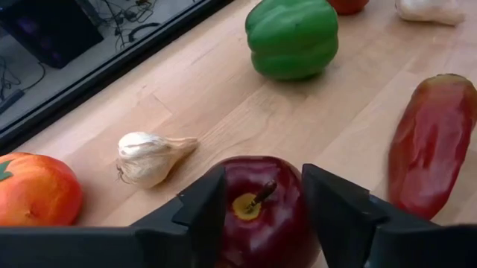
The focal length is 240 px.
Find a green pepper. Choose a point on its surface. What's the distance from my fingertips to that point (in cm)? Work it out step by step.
Where the fingertips would meet: at (262, 178), depth ~ 11.0 cm
Green pepper: at (291, 25), depth ~ 20.1 cm
Ahead = object depth - fingertip depth = 20.1 - 11.0 = 9.1 cm
Right of the fingertips ~ 3.2 cm
Down from the fingertips ~ -11.2 cm
Distance = sqrt(ahead**2 + right**2 + down**2) = sqrt(9.1**2 + 3.2**2 + (-11.2)**2) = 14.8 cm
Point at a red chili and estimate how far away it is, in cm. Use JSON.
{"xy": [431, 140], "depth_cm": 16.0}
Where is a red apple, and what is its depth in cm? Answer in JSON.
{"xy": [269, 240], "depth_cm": 9.9}
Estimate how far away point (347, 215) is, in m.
0.067
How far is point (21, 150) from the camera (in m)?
0.273
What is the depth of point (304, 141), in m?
0.212
